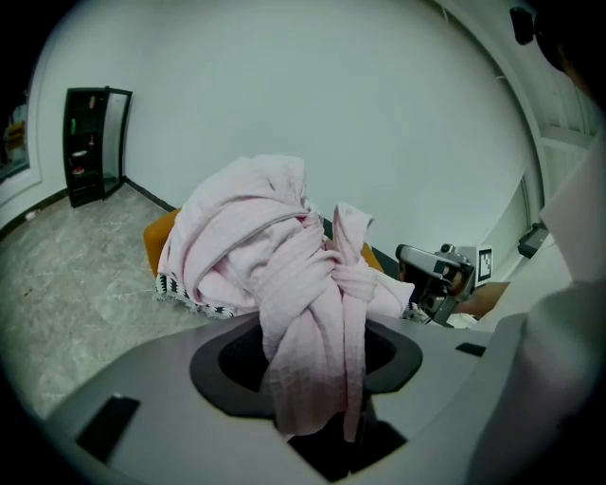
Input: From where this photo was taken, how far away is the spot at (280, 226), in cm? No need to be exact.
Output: 10 centimetres
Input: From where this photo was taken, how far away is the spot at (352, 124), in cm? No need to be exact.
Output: 68 centimetres
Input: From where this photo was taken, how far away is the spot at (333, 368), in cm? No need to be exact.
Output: 7 centimetres
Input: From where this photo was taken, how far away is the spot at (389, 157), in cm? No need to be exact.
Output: 72 centimetres
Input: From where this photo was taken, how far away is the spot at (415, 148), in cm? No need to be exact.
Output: 65 centimetres
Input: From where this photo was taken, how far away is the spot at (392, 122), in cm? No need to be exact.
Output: 61 centimetres
